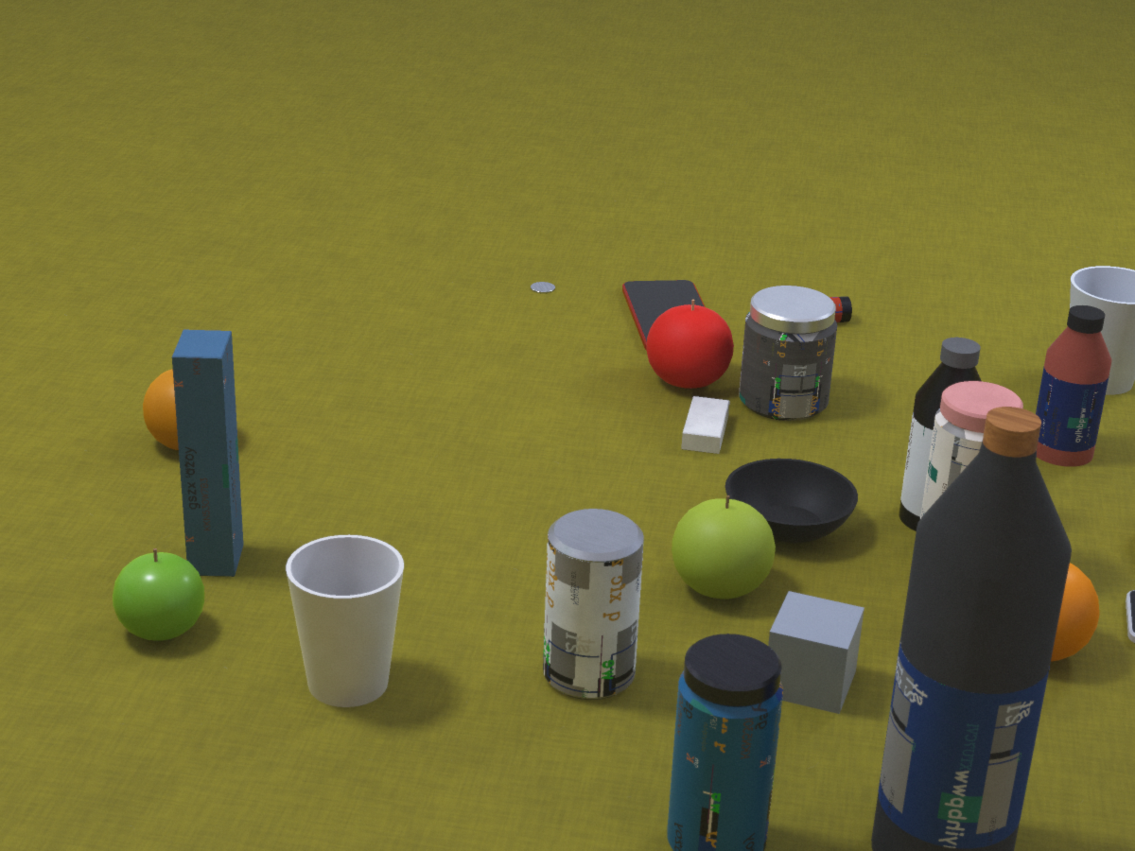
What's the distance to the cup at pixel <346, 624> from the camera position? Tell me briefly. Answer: About 1.25 m.
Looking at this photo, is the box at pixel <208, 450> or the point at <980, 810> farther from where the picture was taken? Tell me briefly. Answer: The farther one is the box at pixel <208, 450>.
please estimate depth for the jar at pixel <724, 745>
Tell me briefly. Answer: 1.10 m from the camera.
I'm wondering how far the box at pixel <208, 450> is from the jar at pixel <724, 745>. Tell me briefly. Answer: They're about 0.48 m apart.
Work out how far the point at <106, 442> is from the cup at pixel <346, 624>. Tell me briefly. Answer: Roughly 0.46 m.
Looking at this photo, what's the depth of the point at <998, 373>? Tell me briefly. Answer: Looks like 1.79 m.
